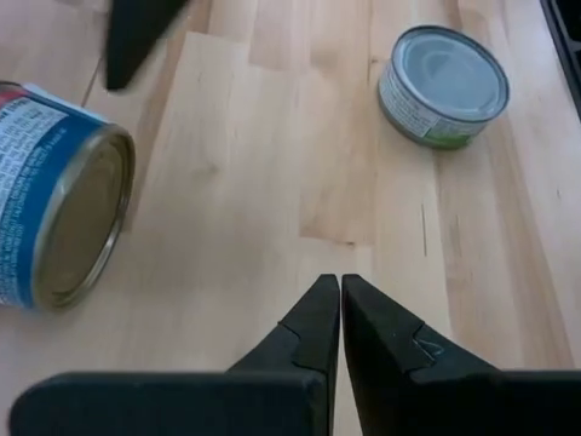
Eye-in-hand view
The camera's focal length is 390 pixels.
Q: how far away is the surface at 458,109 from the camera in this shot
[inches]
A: 9.7 in
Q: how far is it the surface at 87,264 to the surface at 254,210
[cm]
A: 8.8 cm
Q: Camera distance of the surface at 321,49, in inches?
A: 11.5 in
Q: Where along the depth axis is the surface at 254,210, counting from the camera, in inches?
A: 8.8 in
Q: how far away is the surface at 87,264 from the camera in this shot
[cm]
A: 17.8 cm
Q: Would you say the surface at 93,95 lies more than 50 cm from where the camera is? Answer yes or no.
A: no
